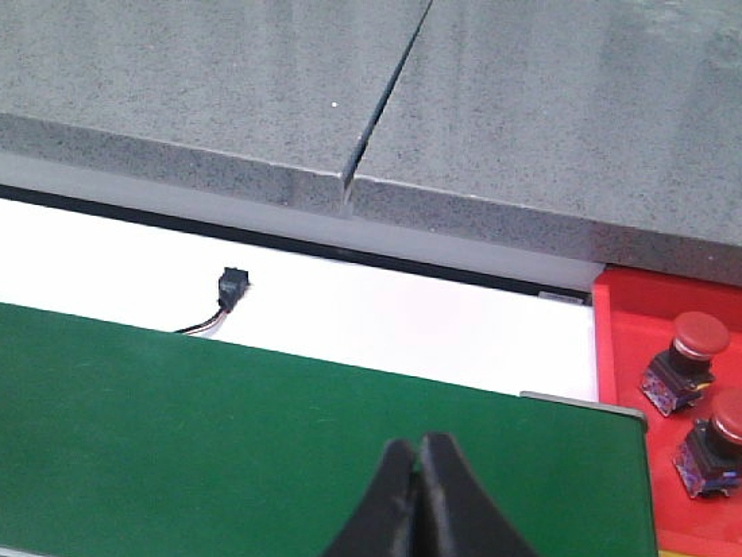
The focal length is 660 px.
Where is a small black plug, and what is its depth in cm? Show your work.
Location: (235, 279)
Opposite edges: (220, 306), (240, 270)
Size in pixels = √((240 - 220)² + (306 - 270)²) = 41 px
True size ≈ 3.4 cm
Depth = focal length · true size / size in pixels = 660 · 3.4 / 41 = 54.7 cm
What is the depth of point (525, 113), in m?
0.628
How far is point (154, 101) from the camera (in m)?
0.575
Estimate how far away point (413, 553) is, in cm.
8.3
